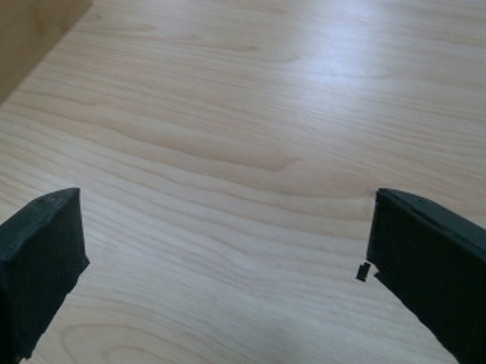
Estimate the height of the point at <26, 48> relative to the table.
approximately 1.6 cm

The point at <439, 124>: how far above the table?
approximately 0.0 cm

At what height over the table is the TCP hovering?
approximately 5.8 cm

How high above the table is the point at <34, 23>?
approximately 2.5 cm

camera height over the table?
approximately 15.6 cm

